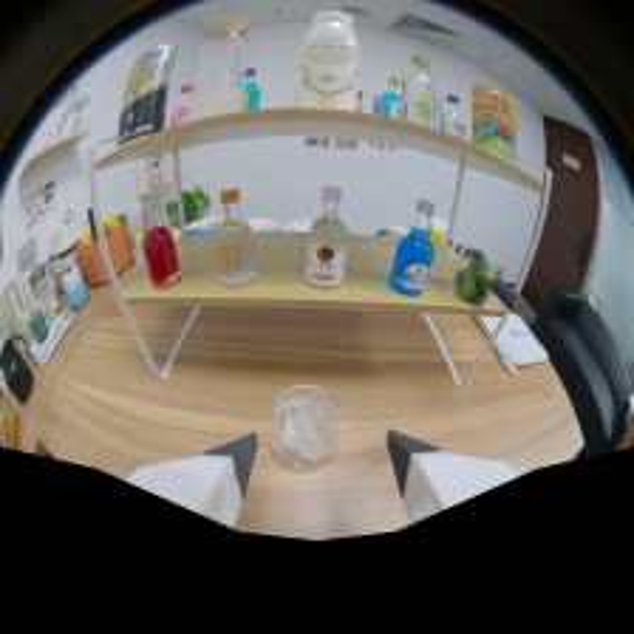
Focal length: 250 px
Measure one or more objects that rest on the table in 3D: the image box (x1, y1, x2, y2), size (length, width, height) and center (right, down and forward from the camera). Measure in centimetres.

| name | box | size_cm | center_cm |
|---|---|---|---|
| clear glass with ice | [269, 385, 337, 473] | [7.4, 6.9, 7.6] | [-1.3, 12.7, 24.8] |

